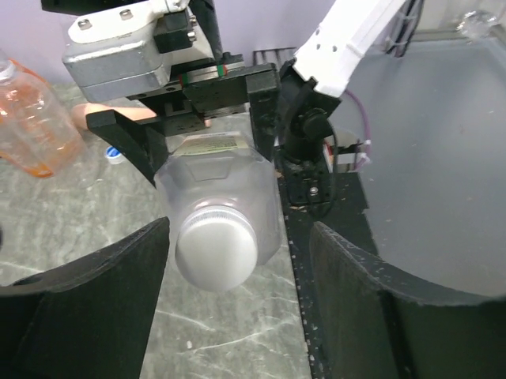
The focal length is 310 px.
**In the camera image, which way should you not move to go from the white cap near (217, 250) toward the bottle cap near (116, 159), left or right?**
Right

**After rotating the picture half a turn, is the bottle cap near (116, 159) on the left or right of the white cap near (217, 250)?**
Right

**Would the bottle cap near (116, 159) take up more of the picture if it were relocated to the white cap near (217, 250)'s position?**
Yes

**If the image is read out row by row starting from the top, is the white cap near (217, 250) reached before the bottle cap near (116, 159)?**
No

